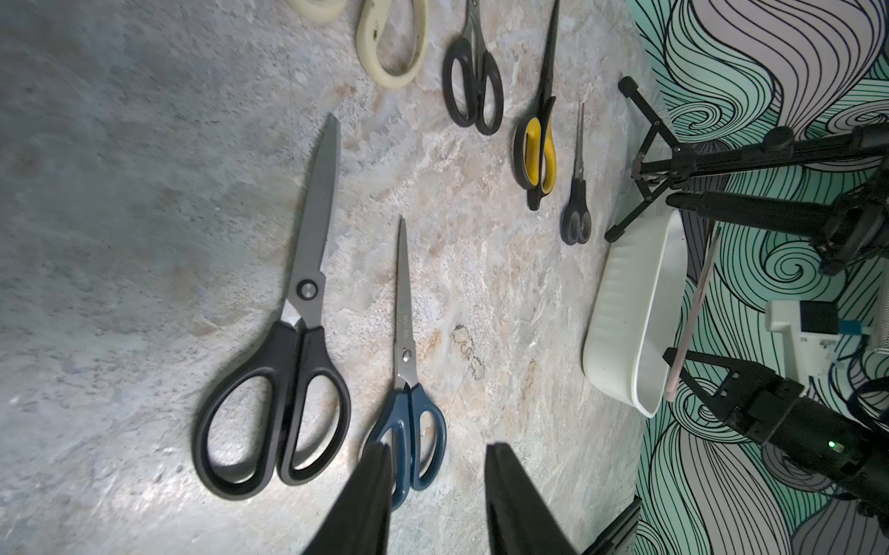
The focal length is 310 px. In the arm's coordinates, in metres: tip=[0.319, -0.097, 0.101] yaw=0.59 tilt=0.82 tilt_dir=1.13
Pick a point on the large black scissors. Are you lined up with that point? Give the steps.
Large black scissors: pixel (291, 359)
Going straight down, the gripper lands at: (324, 378)
Error right in the picture: about -0.014 m
Error up in the picture: about 0.013 m
Picture right, in the arm's axes = (cos(yaw), sin(yaw)) = (cos(0.59), sin(0.59)) = (0.831, 0.556)
Picture up, in the arm's axes = (-sin(yaw), cos(yaw)) = (-0.556, 0.831)
Move = error right * picture right + error up * picture up = -0.014 * (0.831, 0.556) + 0.013 * (-0.556, 0.831) = (-0.019, 0.003) m
New position = tip + move = (0.319, -0.097) + (-0.019, 0.003) = (0.300, -0.094) m
Length of the move = sqrt((-0.019)^2 + 0.003^2) = 0.019 m
Lined up (within 0.02 m)? 0.019 < 0.02, so yes
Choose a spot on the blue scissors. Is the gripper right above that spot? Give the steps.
Blue scissors: pixel (409, 401)
Going straight down, the gripper lands at: (324, 378)
Error right in the picture: about 0.057 m
Error up in the picture: about -0.030 m
Picture right, in the arm's axes = (cos(yaw), sin(yaw)) = (cos(0.59), sin(0.59)) = (0.831, 0.556)
Picture up, in the arm's axes = (-sin(yaw), cos(yaw)) = (-0.556, 0.831)
Move = error right * picture right + error up * picture up = 0.057 * (0.831, 0.556) + (-0.030) * (-0.556, 0.831) = (0.064, 0.007) m
New position = tip + move = (0.319, -0.097) + (0.064, 0.007) = (0.383, -0.090) m
Length of the move = sqrt(0.064^2 + 0.007^2) = 0.064 m
Lined up (within 0.02 m)? 0.064 >= 0.02, so no
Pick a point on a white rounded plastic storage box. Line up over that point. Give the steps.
White rounded plastic storage box: pixel (634, 320)
Going straight down, the gripper lands at: (324, 378)
Error right in the picture: about 0.350 m
Error up in the picture: about -0.013 m, ignoring height (the point only appears above the landing spot because of the viewpoint)
Picture right, in the arm's axes = (cos(yaw), sin(yaw)) = (cos(0.59), sin(0.59)) = (0.831, 0.556)
Picture up, in the arm's axes = (-sin(yaw), cos(yaw)) = (-0.556, 0.831)
Move = error right * picture right + error up * picture up = 0.350 * (0.831, 0.556) + (-0.013) * (-0.556, 0.831) = (0.298, 0.184) m
New position = tip + move = (0.319, -0.097) + (0.298, 0.184) = (0.617, 0.087) m
Length of the move = sqrt(0.298^2 + 0.184^2) = 0.350 m
Lined up before moving (within 0.02 m)? 0.350 >= 0.02, so no
